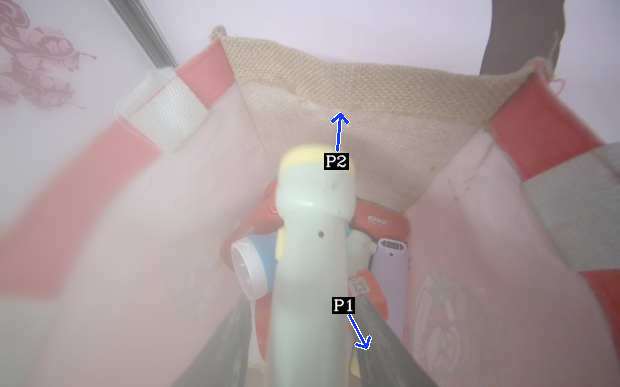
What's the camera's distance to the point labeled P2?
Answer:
145 mm
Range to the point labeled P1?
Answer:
80 mm
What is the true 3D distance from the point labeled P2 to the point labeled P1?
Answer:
119 mm
